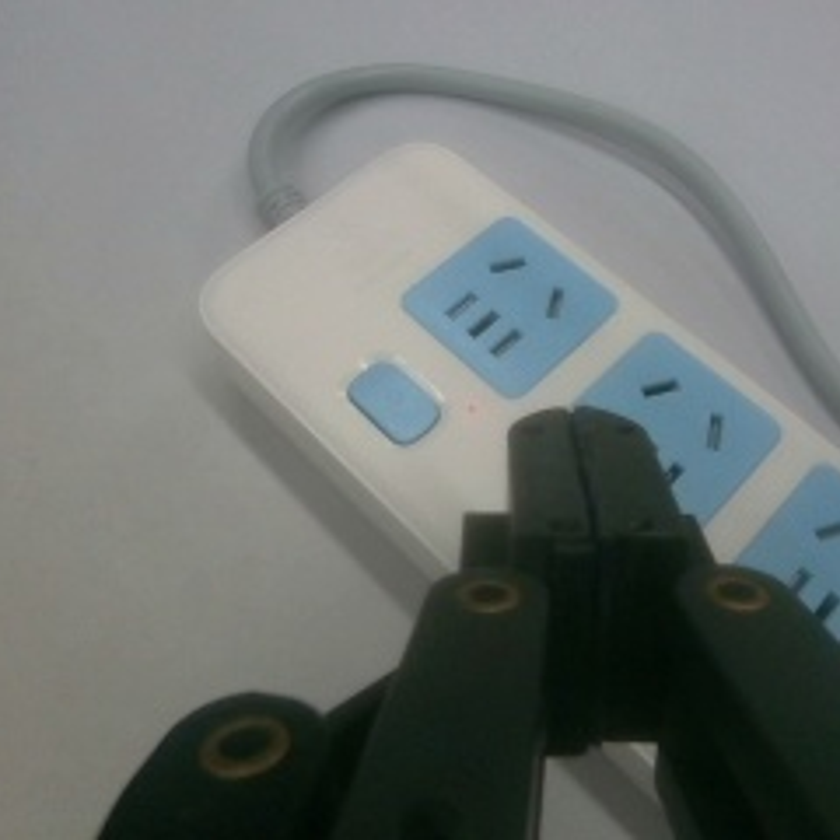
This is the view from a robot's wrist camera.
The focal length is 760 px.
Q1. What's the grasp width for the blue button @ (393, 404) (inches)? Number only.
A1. 0.5

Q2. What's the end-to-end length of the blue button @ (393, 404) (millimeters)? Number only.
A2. 19

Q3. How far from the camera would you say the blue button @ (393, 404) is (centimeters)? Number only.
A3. 14.7

